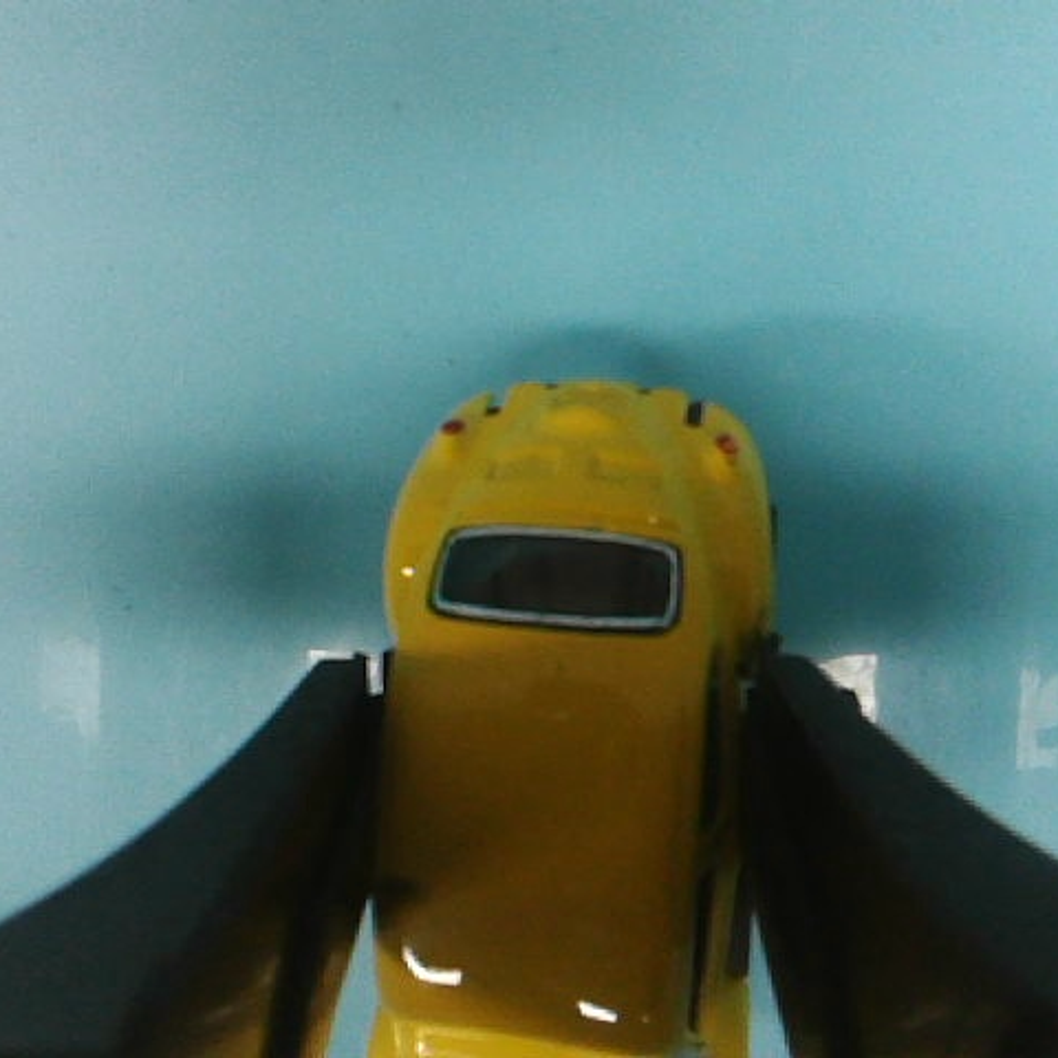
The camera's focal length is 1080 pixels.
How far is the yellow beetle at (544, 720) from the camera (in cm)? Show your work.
True size ≈ 3.9 cm
Endpoints: (388, 716), (738, 727)
Size in the image = √((738 - 388)² + (727 - 716)²) = 350 px
Depth = focal length × true size / size in the image = 1080 × 3.9 / 350 = 12.0 cm
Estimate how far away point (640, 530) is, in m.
0.114
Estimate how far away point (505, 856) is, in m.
0.107
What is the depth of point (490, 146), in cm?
16.7
